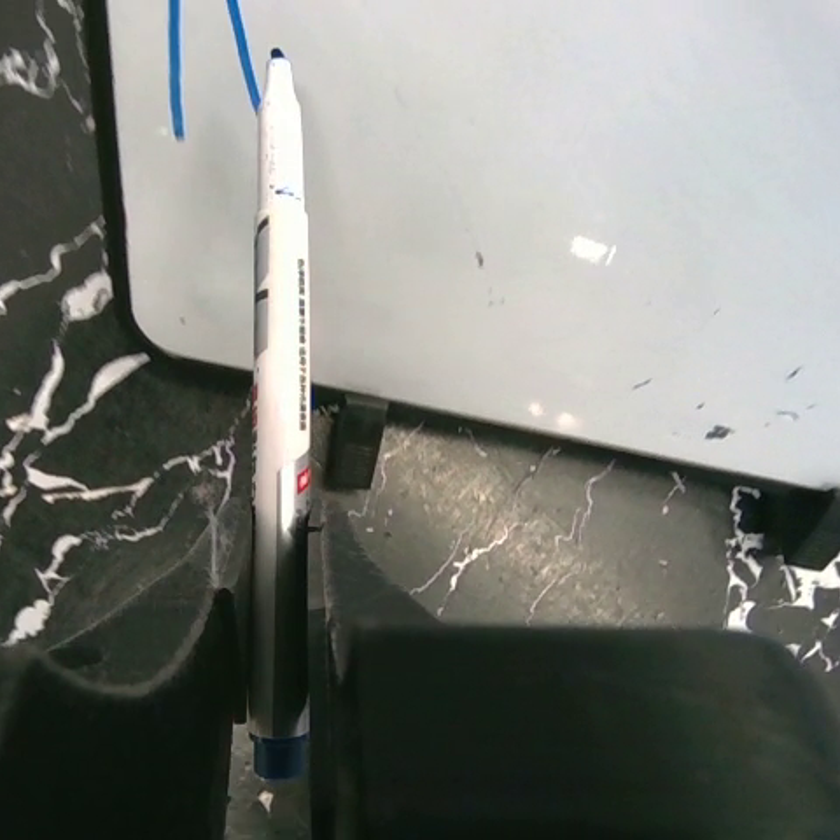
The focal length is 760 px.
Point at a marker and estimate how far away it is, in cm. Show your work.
Location: (282, 375)
Opposite edges: (276, 779), (287, 60)
Apparent size = sqrt((287 - 276)**2 + (779 - 60)**2) = 719 px
Physical size ~ 12.6 cm
Distance from the camera = focal length * physical size / apparent size = 760 * 12.6 / 719 = 13.3 cm
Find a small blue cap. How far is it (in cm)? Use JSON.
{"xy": [277, 751], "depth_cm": 11.6}
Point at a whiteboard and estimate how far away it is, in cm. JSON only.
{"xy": [690, 214], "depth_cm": 17.3}
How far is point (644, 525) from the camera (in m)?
0.258
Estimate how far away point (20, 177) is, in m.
0.266
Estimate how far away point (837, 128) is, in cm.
15.3
